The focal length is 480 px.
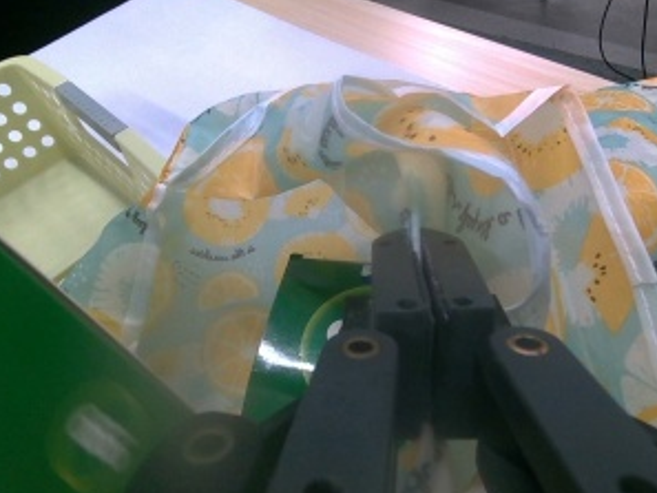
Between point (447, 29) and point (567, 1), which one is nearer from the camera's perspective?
point (447, 29)

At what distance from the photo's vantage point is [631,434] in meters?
0.05

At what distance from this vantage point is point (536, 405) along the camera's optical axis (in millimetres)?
57

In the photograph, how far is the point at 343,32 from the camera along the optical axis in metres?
0.48

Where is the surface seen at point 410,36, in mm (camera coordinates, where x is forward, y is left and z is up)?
(461, -80, 205)

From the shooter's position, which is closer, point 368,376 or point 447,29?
point 368,376

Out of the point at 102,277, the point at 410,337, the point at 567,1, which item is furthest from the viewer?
the point at 567,1

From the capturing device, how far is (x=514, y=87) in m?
0.39

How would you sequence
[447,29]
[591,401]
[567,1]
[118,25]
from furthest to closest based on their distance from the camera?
1. [567,1]
2. [118,25]
3. [447,29]
4. [591,401]

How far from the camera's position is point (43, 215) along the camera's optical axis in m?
0.37

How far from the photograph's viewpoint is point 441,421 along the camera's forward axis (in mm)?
80

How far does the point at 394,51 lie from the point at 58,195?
0.31 m

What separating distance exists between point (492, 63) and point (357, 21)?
15.4 cm

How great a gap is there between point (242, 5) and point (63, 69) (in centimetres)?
19.2

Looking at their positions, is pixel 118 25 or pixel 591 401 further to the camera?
pixel 118 25

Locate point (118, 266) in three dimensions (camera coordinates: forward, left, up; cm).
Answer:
(19.6, 8.2, -0.8)

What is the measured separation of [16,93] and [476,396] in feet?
1.29

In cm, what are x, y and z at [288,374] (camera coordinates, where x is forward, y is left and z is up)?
(17.5, 1.4, -4.6)

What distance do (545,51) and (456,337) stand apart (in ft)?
5.48

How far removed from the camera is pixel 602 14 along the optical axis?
151.2 cm

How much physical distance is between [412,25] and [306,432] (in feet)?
1.62

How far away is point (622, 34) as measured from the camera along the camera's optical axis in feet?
4.59

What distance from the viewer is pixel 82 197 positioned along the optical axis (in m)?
0.38
